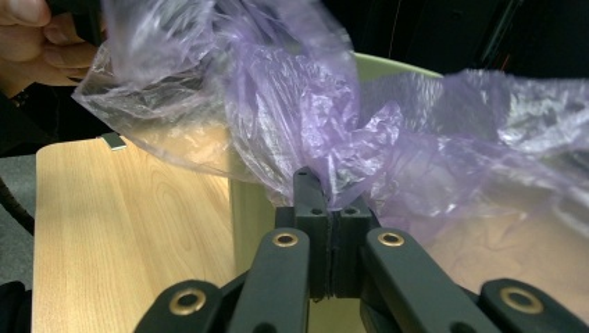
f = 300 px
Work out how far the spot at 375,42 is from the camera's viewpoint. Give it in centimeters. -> About 149.8 cm.
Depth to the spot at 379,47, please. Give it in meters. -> About 1.522 m.
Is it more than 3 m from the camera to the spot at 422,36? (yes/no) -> No.
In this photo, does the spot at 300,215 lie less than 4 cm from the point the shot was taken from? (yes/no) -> No.
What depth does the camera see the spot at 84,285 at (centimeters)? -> About 26.1 cm.
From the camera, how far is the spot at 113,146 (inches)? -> About 17.4 in.
